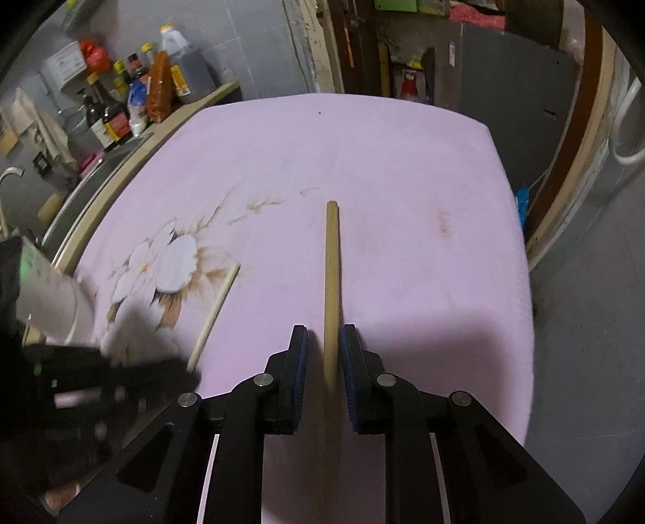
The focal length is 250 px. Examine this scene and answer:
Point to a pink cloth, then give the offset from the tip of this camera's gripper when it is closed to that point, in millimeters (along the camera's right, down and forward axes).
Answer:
(363,153), offset (36, -136, 66)

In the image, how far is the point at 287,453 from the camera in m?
0.096

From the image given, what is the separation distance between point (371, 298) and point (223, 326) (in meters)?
0.089

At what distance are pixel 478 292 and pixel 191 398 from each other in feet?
0.475

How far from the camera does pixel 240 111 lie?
0.296m

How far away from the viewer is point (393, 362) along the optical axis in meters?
0.111

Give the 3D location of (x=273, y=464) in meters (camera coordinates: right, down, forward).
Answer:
(-0.023, 0.096, 0.093)

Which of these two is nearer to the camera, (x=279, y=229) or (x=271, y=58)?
(x=279, y=229)

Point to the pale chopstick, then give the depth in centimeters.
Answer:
(213, 315), 14.6 centimeters

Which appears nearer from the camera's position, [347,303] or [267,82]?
[347,303]

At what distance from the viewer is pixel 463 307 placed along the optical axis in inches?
4.57

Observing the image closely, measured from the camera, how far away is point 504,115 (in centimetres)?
57.8

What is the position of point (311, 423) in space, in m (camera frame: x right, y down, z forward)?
(-0.004, 0.074, 0.102)

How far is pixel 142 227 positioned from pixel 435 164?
0.947 feet

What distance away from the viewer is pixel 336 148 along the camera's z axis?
20.4 cm

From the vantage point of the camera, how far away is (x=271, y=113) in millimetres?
269

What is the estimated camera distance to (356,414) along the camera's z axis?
6.8 centimetres

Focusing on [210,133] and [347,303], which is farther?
[210,133]

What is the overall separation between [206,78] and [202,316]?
2.011 ft

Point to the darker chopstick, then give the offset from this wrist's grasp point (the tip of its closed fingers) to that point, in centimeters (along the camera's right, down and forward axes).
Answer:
[332, 274], offset (0.6, -3.3, 0.9)
